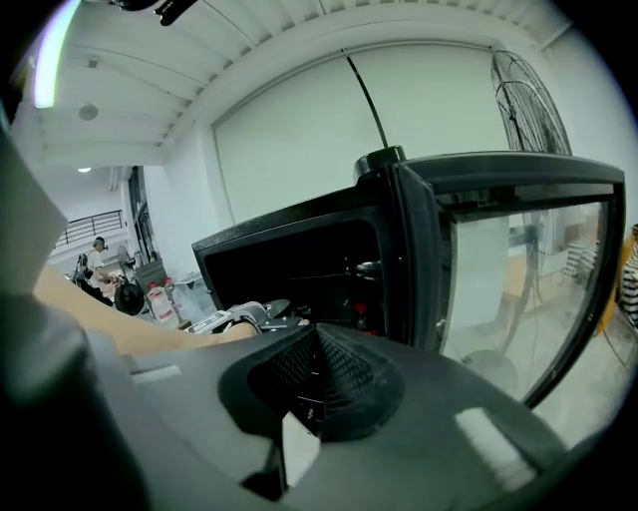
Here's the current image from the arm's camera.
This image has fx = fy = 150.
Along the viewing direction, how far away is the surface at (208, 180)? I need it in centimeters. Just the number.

148.6

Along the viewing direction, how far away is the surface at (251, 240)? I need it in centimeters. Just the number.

21.0

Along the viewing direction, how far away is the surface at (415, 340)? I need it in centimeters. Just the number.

9.6

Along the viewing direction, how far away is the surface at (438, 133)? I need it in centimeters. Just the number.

86.6

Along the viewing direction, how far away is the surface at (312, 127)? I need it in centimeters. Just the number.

117.9

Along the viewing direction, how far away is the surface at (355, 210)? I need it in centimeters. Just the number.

15.3

